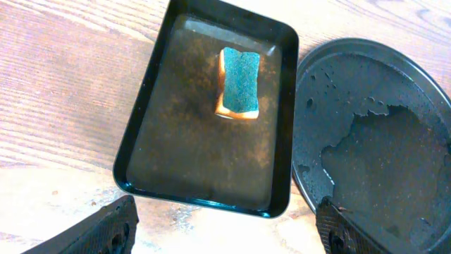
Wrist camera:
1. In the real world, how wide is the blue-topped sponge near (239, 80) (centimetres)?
4.9 cm
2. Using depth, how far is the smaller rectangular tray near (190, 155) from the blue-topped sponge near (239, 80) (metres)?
0.112 m
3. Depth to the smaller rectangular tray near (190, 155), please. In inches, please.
10.8 in
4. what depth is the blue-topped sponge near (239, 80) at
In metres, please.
0.293 m
